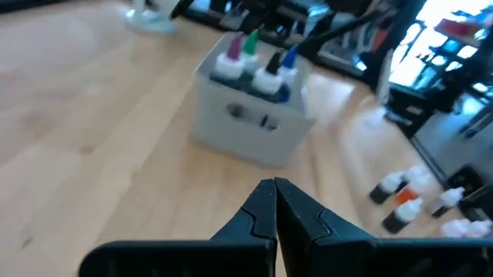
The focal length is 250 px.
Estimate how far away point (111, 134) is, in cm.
26.4
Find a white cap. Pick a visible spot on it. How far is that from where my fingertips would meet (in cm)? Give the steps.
Where the fingertips would meet: at (271, 185), depth ~ 11.0 cm
White cap: at (408, 211), depth ~ 26.0 cm
Ahead = object depth - fingertip depth = 26.0 - 11.0 = 15.0 cm
Right of the fingertips ~ 15.8 cm
Down from the fingertips ~ 5.4 cm
Distance = sqrt(ahead**2 + right**2 + down**2) = sqrt(15.0**2 + 15.8**2 + 5.4**2) = 22.4 cm
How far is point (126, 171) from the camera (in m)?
0.23
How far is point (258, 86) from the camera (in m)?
0.25
